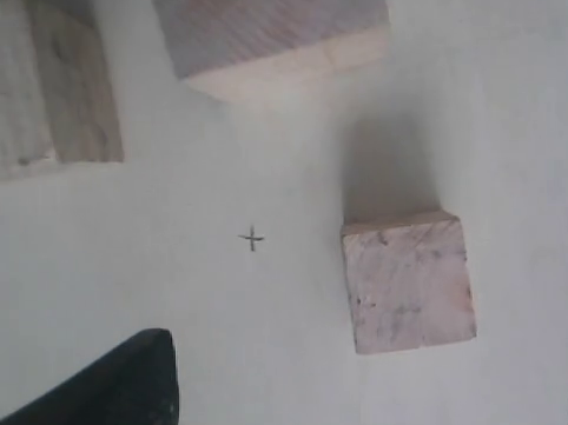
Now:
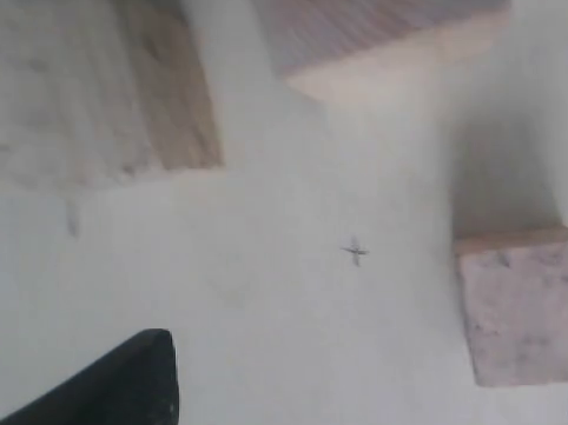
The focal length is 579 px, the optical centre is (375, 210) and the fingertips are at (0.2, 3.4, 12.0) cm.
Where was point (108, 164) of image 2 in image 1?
[6, 157]
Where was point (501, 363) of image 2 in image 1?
[378, 332]
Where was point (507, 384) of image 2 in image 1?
[383, 350]
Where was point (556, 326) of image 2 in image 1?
[427, 296]
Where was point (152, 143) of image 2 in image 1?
[52, 138]
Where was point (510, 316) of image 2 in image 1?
[387, 288]
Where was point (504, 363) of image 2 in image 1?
[381, 331]
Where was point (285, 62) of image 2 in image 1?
[186, 66]
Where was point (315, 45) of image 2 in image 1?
[215, 51]
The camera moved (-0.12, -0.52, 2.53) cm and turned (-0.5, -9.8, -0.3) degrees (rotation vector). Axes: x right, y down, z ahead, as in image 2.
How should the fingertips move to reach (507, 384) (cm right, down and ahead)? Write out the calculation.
Match in image 1: (383, 350)
Lens distortion: small
Without the rotation = (383, 350) rotated by (0.5, 9.8, 0.3) degrees = (482, 347)
Disparity in y = 347 - 384 = -37 px
Pixels from centre = 347 - 210 = 137 px
Depth = (focal length · move down - pixels from centre · move ahead) / disparity = (579 · (-0.52) - 137 · 2.53) / (-37) = (-301.08 - 346.61) / (-37) = -647.69 / (-37) = 17.5 cm
Right of the camera = (x - centre x) · depth / focal length = (507 - 375) · 17.5 / 579 = 4.0 cm
Down from the camera = (y - centre y) · depth / focal length = (384 - 210) · 17.5 / 579 = 5.3 cm
Offset = (right, down, depth) - fingertips = (4.0, 5.3, 17.5) - (0.2, 3.4, 12.0) = (3.8, 1.9, 5.5) cm
Between the fingers? no
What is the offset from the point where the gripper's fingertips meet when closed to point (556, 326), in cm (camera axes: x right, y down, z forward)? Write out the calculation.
Match in image 1: (427, 296)
Lens distortion: small
Without the rotation = (427, 296) rotated by (0.5, 9.8, 0.3) degrees = (529, 294)
Disparity in y = 294 - 326 = -32 px
Pixels from centre = 294 - 210 = 84 px
Depth = (focal length · move down - pixels from centre · move ahead) / disparity = (579 · (-0.52) - 84 · 2.53) / (-32) = (-301.08 - 212.52) / (-32) = -513.6 / (-32) = 16.1 cm
Right of the camera = (x - centre x) · depth / focal length = (556 - 375) · 16.1 / 579 = 5.0 cm
Down from the camera = (y - centre y) · depth / focal length = (326 - 210) · 16.1 / 579 = 3.2 cm
Offset = (right, down, depth) - fingertips = (5.0, 3.2, 16.1) - (0.2, 3.4, 12.0) = (4.8, -0.2, 4.1) cm
Between the fingers? no
